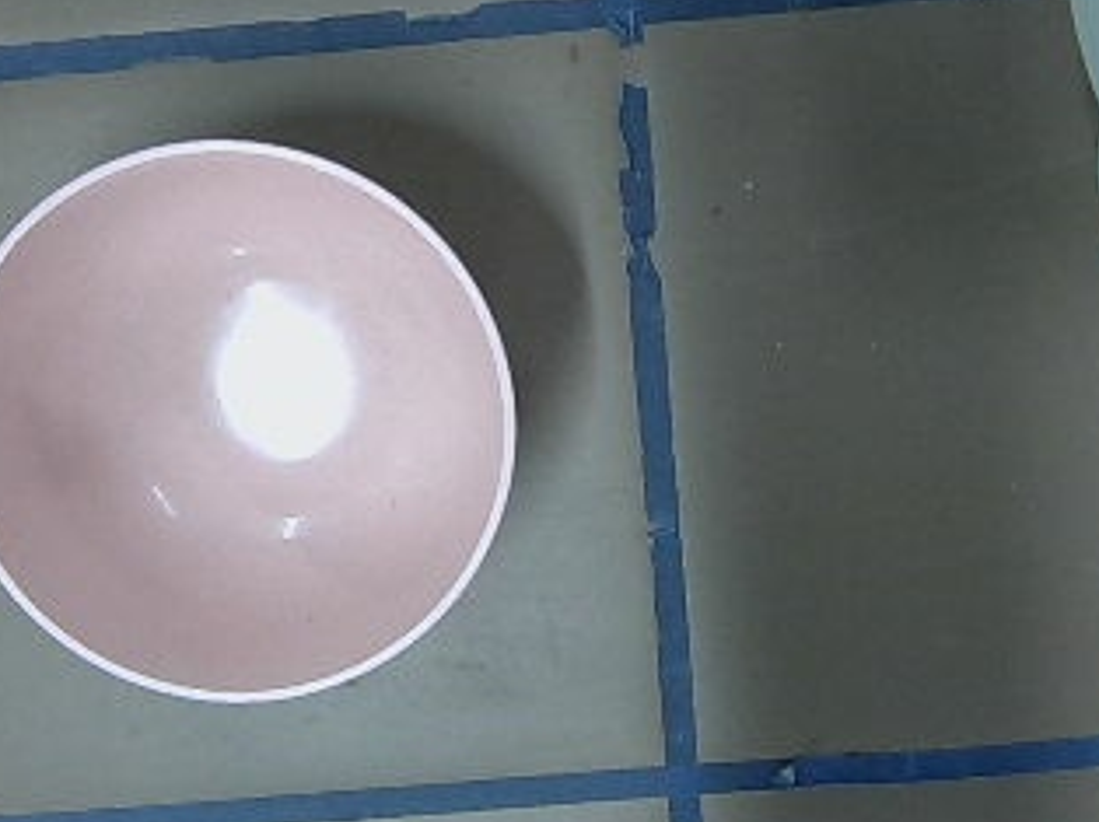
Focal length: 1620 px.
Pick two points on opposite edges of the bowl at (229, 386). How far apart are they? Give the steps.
Real size ≈ 14.9 cm
Opposite edges: (26, 218), (432, 624)
Size in the image = √((432 - 26)² + (624 - 218)²) = 574 px
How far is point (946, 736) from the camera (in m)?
0.50
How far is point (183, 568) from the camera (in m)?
0.47
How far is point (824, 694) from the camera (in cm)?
50.2
